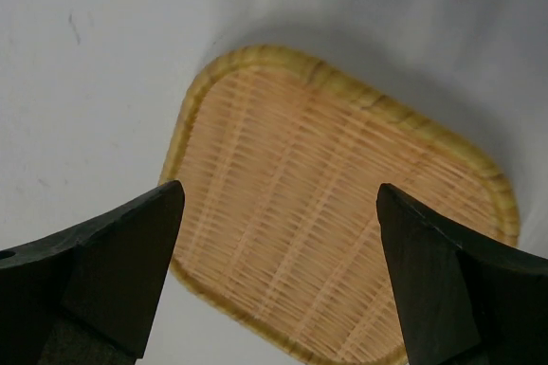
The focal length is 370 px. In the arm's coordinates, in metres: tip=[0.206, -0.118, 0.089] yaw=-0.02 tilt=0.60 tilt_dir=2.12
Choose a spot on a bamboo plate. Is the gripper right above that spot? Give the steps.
Bamboo plate: pixel (283, 152)
Going straight down, the gripper lands at: (323, 139)
Gap right in the image: about -0.024 m
Gap up in the image: about -0.010 m
Image right, in the arm's axes = (cos(yaw), sin(yaw)) = (cos(-0.02), sin(-0.02)) = (1.000, -0.020)
Image up, in the arm's axes = (-sin(yaw), cos(yaw)) = (0.020, 1.000)
Move = gap right * image right + gap up * image up = -0.024 * (1.000, -0.020) + (-0.010) * (0.020, 1.000) = (-0.024, -0.010) m
Target = tip + move = (0.206, -0.118) + (-0.024, -0.010) = (0.182, -0.128) m
Length of the move = sqrt((-0.024)^2 + (-0.010)^2) = 0.026 m
Lined up (within 0.02 m)? 0.026 >= 0.02, so no
